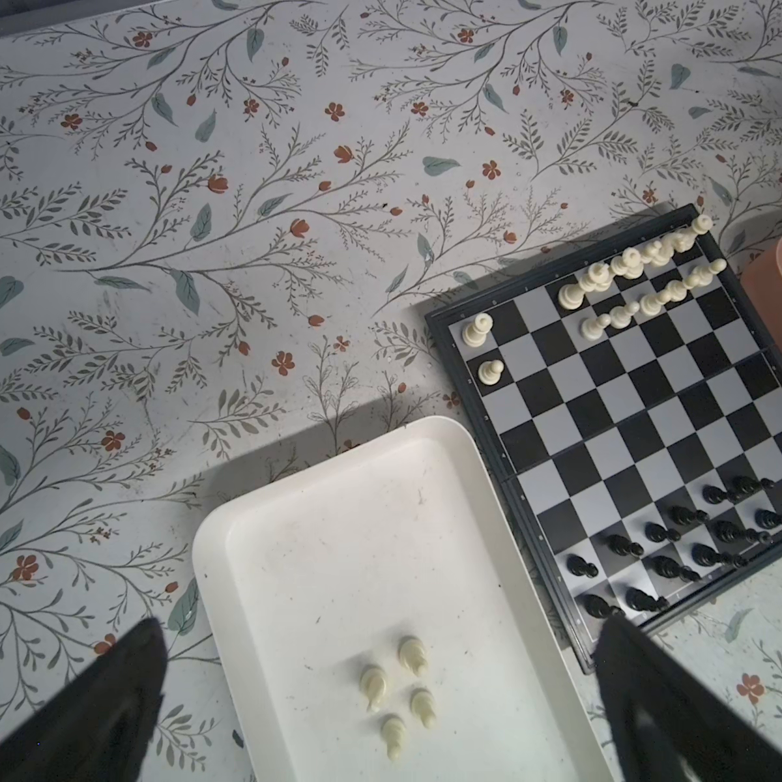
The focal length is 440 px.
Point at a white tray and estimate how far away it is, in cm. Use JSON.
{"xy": [369, 552], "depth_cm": 30.3}
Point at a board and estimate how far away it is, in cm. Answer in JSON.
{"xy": [621, 421], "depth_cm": 31.9}
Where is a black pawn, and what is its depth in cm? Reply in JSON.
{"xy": [577, 565], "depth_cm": 29.6}
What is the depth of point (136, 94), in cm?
36.5
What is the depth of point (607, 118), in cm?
40.0
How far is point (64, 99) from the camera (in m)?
0.358
